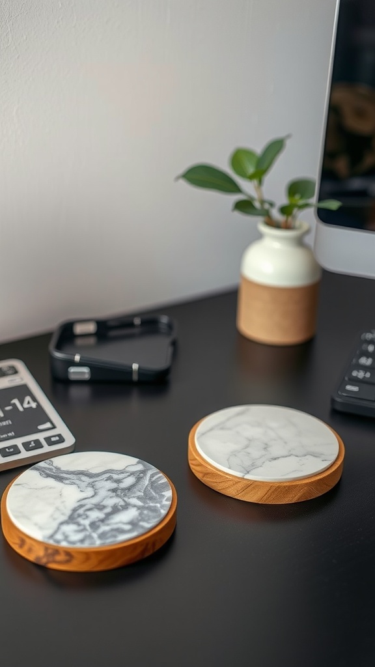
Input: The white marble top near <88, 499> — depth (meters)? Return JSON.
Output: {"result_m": 0.656}
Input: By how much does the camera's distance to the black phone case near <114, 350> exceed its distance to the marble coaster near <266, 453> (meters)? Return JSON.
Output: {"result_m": 0.138}
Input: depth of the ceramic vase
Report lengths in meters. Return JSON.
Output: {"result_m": 0.865}
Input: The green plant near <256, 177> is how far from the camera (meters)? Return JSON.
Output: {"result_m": 0.838}
